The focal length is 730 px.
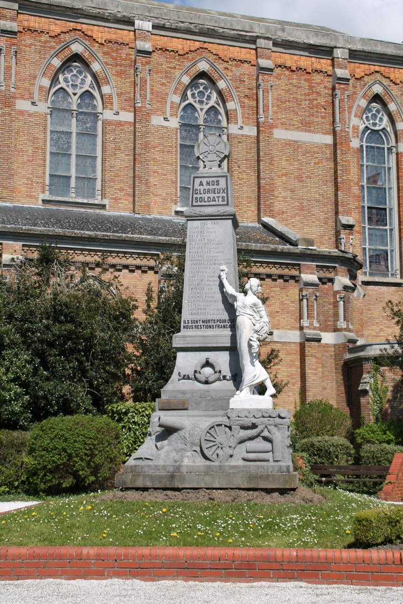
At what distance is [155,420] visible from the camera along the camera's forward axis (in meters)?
12.3

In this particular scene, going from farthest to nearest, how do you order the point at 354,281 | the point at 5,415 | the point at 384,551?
1. the point at 354,281
2. the point at 5,415
3. the point at 384,551

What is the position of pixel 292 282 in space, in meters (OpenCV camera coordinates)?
(3.14, -0.66, 25.14)

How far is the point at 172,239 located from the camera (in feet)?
77.2

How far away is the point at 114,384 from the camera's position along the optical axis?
808 inches

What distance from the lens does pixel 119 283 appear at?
73.0 feet

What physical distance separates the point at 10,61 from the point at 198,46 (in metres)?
7.41

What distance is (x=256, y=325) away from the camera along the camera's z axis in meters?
12.7

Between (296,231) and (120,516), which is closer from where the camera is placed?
(120,516)

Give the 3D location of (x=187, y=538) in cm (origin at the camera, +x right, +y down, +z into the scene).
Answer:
(-18, 300, 927)

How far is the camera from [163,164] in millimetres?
27891

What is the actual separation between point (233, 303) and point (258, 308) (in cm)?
76

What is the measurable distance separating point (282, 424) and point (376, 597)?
14.8ft

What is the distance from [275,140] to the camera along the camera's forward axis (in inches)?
1142

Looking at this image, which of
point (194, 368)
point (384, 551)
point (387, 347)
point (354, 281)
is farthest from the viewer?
point (354, 281)

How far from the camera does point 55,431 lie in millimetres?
14555

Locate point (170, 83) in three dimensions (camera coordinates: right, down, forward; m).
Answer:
(-1.21, -8.52, 28.45)

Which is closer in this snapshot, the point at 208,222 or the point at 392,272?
the point at 208,222

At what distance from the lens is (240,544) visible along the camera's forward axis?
9062 millimetres

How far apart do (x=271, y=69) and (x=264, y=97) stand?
116cm

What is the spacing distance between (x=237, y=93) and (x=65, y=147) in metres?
7.24

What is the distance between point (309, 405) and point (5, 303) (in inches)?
397

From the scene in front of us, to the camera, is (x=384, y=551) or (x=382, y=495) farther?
(x=382, y=495)
